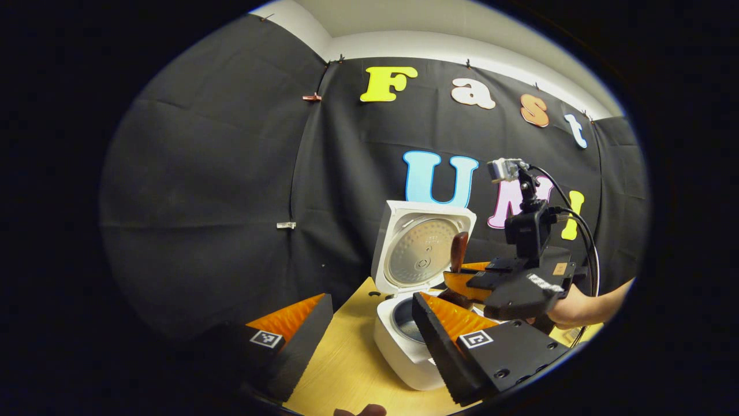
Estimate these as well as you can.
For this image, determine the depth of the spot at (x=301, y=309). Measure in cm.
11 centimeters
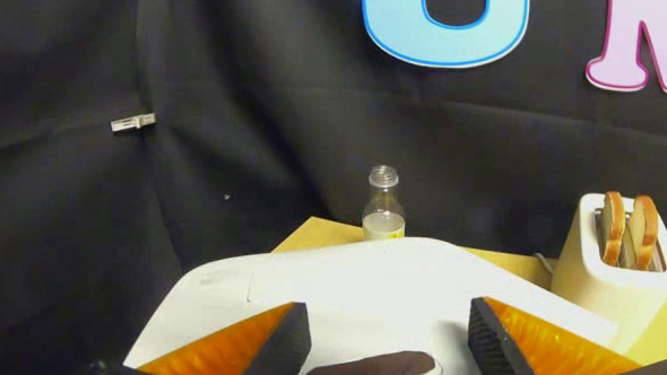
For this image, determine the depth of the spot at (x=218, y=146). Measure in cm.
79 centimeters
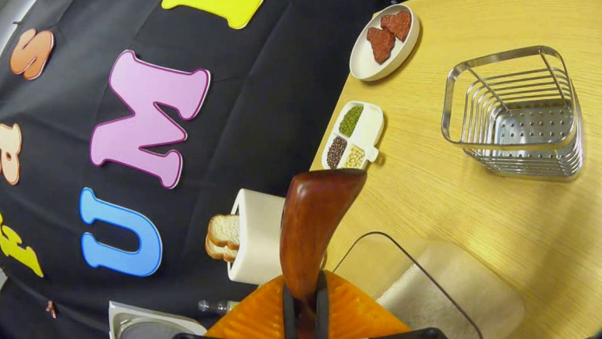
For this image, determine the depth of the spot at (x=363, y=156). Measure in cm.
42 centimeters
